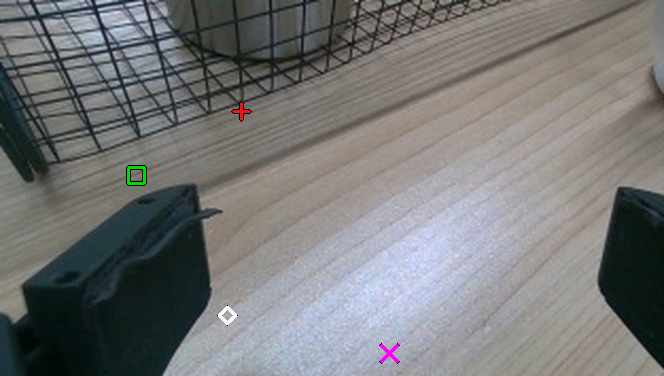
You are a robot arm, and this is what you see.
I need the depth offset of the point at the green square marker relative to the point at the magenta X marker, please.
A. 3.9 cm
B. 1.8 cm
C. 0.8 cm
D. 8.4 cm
A. 3.9 cm
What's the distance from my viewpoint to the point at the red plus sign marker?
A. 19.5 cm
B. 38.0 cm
A. 19.5 cm
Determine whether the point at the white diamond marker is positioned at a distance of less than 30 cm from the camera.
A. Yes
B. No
A. Yes
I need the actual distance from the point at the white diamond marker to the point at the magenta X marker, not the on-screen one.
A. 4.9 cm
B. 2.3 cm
A. 4.9 cm
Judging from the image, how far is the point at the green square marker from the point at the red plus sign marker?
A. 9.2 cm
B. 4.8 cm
B. 4.8 cm
